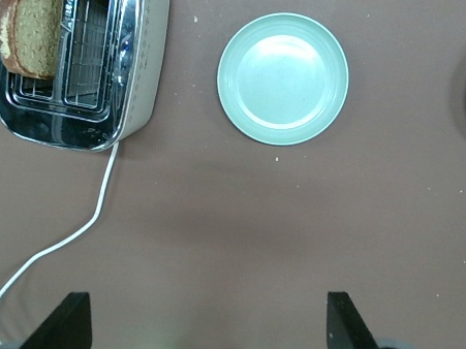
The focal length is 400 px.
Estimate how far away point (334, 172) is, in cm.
65.5
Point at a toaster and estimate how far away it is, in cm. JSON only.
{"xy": [146, 31], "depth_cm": 47.7}
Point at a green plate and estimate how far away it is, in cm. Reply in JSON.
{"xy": [283, 78], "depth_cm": 61.8}
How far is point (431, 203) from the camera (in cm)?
66.4
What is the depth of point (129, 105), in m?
0.47
